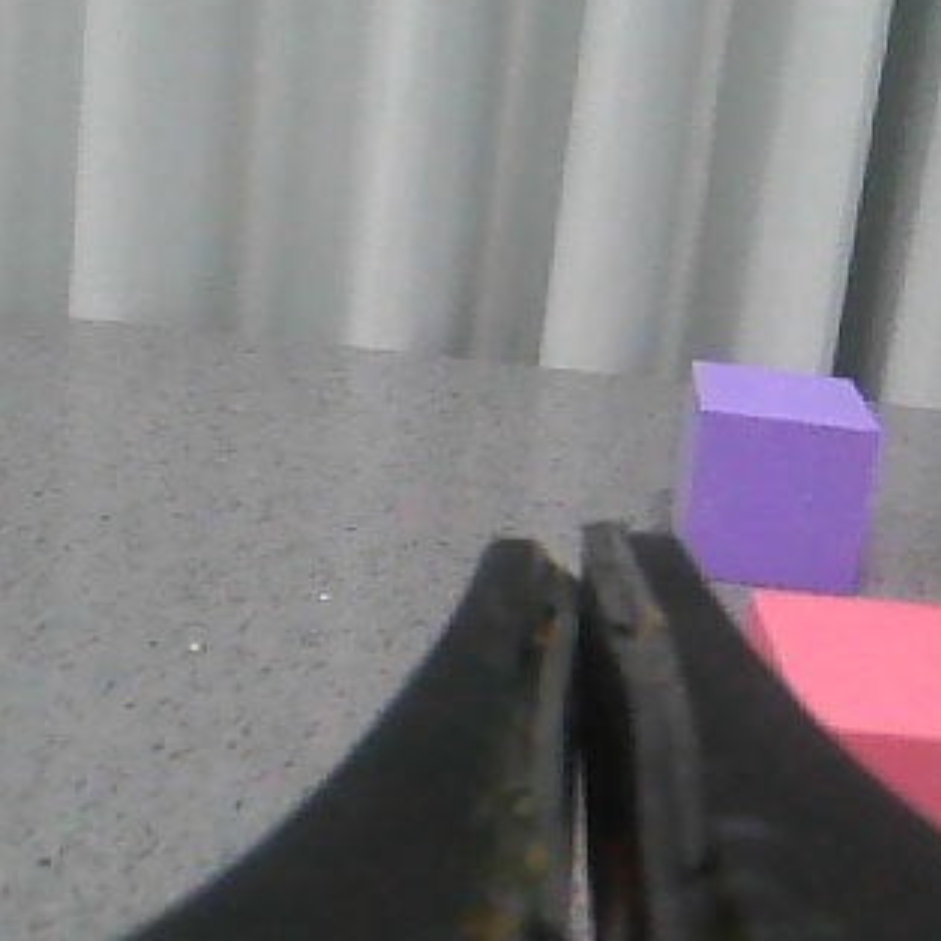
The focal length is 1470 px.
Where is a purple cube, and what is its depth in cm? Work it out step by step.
Pixel: (783, 442)
Endpoints: (682, 466), (869, 490)
Size in pixels = sqrt((869 - 682)**2 + (490 - 466)**2) = 189 px
True size ~ 6.4 cm
Distance from the camera = focal length * true size / size in pixels = 1470 * 6.4 / 189 = 49.8 cm
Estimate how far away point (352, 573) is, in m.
0.48
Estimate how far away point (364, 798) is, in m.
0.08
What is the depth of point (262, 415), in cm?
61.4
